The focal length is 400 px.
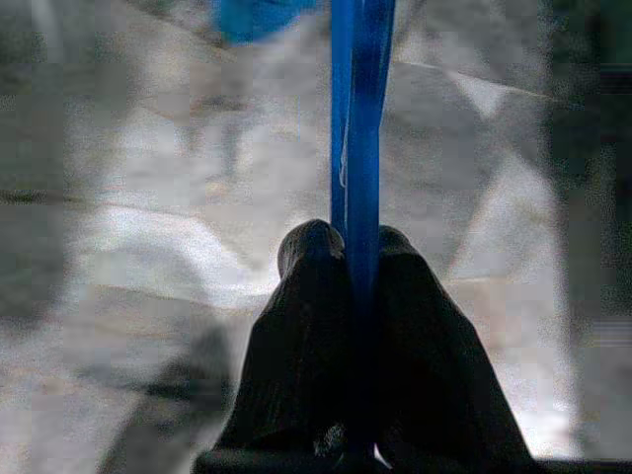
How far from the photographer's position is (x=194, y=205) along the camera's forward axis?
73.6cm

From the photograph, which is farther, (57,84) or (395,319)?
(57,84)

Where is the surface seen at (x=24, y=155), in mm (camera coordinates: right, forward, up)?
(-593, 808, 156)

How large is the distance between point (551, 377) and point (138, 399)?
0.716 m

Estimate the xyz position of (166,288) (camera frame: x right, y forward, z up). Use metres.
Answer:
(-0.258, 0.685, -0.096)

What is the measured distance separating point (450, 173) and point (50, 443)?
832mm

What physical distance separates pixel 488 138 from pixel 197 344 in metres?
0.696

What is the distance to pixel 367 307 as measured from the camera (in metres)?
0.068

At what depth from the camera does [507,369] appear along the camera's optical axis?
0.721 m

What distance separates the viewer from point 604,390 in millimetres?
730

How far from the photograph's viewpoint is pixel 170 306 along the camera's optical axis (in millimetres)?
677

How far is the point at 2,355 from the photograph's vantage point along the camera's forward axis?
643 mm

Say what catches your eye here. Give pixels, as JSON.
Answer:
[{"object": "thin blue plastic hanger", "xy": [360, 129]}]

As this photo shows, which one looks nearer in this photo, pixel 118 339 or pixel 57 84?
pixel 118 339

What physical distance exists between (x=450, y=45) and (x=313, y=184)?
1.516 ft

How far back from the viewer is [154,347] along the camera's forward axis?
657 mm

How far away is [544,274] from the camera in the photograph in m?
0.781
